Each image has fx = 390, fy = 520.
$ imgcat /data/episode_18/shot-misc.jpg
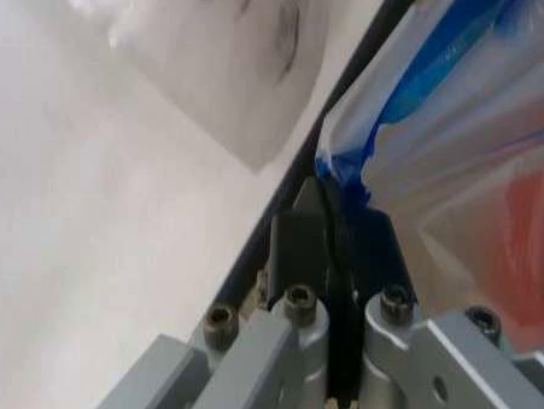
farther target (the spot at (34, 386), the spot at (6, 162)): the spot at (34, 386)
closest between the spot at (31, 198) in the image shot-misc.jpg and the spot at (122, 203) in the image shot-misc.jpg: the spot at (31, 198) in the image shot-misc.jpg
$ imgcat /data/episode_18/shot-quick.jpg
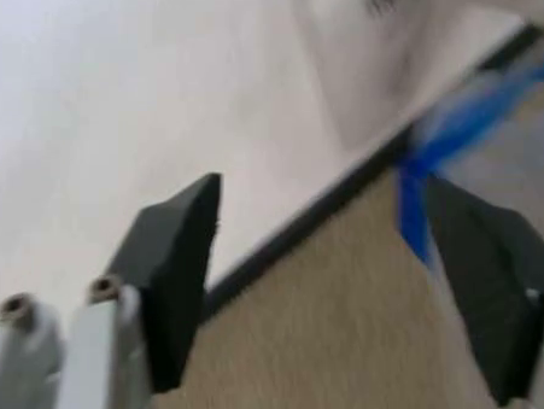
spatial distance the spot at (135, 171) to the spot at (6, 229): 118 millimeters
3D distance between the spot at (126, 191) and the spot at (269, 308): 271 millimeters
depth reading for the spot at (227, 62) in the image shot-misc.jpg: 252 millimeters
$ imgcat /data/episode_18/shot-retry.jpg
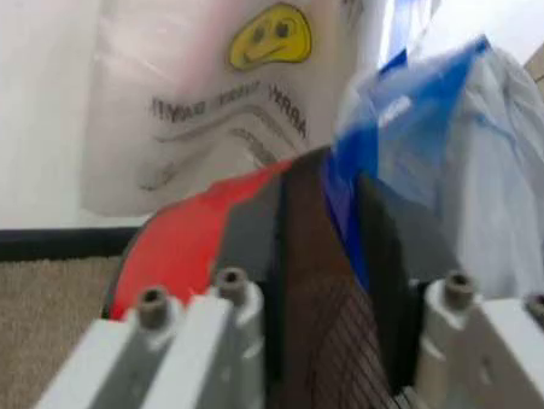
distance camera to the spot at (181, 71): 352 millimeters
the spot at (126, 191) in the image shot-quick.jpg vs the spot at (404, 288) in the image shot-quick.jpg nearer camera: the spot at (126, 191) in the image shot-quick.jpg
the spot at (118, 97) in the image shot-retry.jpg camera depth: 354 millimeters
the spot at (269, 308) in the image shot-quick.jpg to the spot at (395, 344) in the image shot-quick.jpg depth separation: 78 millimeters
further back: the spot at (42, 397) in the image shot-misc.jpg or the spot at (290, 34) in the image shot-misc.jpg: the spot at (42, 397) in the image shot-misc.jpg
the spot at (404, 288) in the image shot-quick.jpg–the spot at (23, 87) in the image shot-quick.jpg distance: 465 millimeters
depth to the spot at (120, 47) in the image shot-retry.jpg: 335 millimeters
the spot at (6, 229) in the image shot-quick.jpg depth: 363 millimeters
